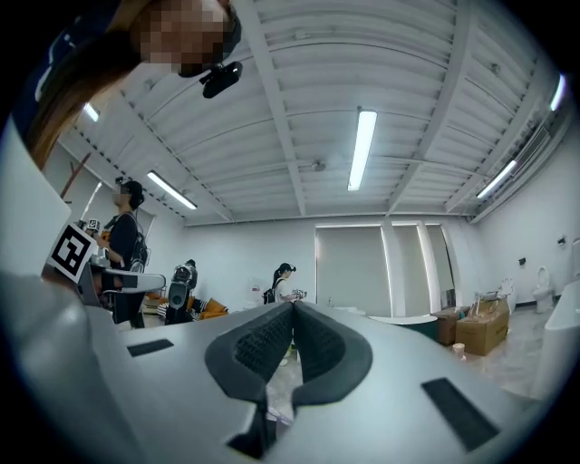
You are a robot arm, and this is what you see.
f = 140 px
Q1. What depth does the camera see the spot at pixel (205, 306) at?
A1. Approximately 3.11 m.

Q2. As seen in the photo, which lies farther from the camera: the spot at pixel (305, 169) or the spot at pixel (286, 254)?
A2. The spot at pixel (286, 254).

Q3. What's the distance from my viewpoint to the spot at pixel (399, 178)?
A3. Approximately 2.26 m.

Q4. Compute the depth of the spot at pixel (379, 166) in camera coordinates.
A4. Approximately 2.08 m.

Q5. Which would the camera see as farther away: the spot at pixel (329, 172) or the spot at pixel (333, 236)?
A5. The spot at pixel (333, 236).

